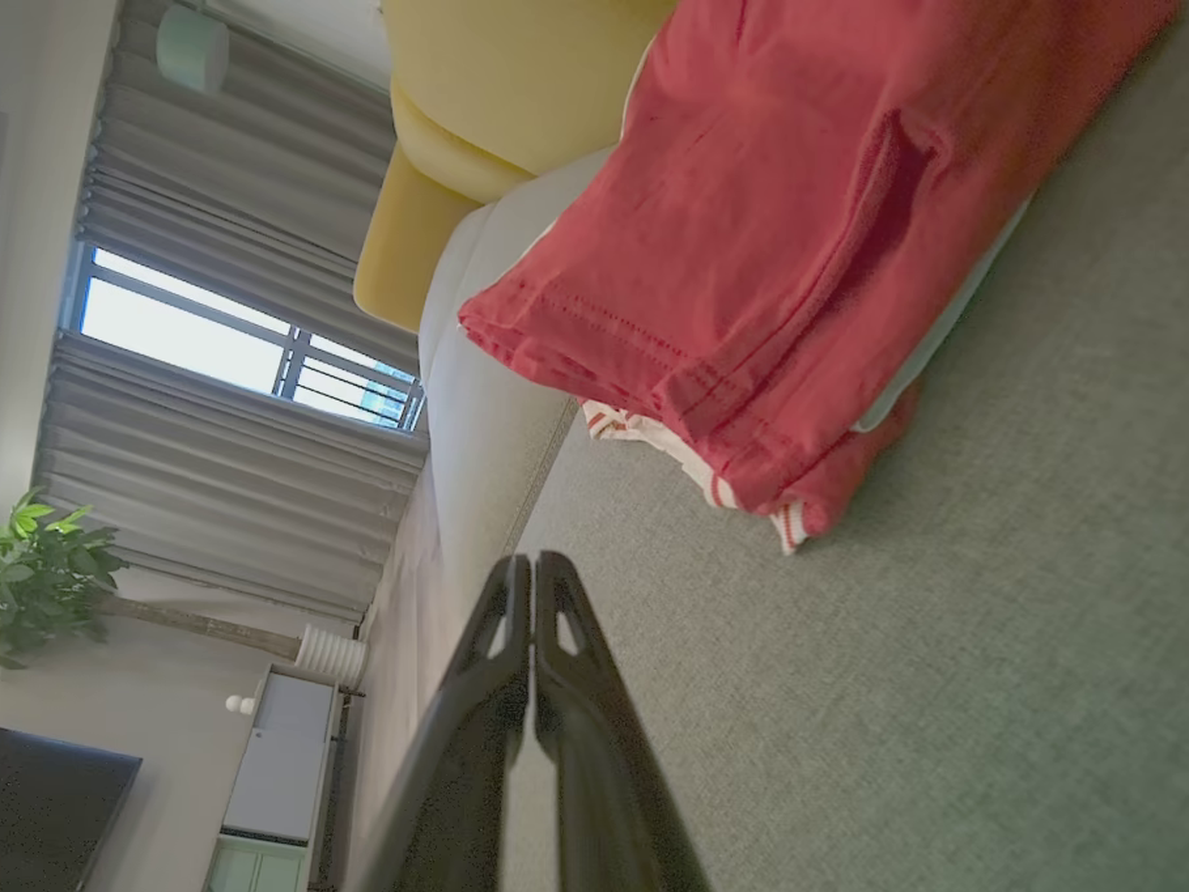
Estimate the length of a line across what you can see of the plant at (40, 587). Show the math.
Actual size ≈ 63.7 cm
Edges: (13, 507), (56, 635)
Size in pixels = √((56 − 13)² + (635 − 507)²) = 135 px
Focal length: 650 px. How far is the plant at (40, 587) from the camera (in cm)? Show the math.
Distance from the camera = focal length × actual size / size in pixels = 650 × 63.7 / 135 = 306.7 cm
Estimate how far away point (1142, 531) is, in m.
0.112
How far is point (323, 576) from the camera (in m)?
4.101
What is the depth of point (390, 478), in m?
3.928
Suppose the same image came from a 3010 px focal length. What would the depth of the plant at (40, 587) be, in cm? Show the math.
Distance from the camera = focal length × actual size / size in pixels = 3010 × 63.7 / 135 = 1420.3 cm
